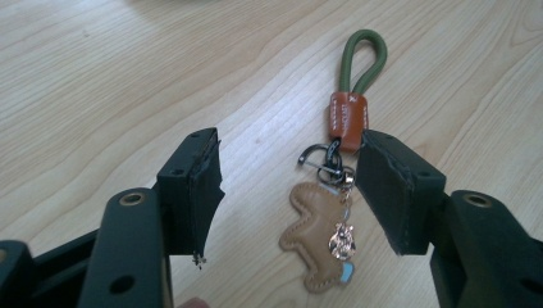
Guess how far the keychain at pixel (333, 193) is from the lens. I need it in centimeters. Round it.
16 centimeters.
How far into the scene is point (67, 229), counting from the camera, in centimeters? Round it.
14 centimeters.
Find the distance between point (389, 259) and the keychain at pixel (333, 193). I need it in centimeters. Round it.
5 centimeters.
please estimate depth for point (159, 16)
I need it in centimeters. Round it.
20 centimeters.
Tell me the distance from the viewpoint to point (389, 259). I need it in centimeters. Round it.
15 centimeters.
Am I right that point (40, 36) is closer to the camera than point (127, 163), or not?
No.
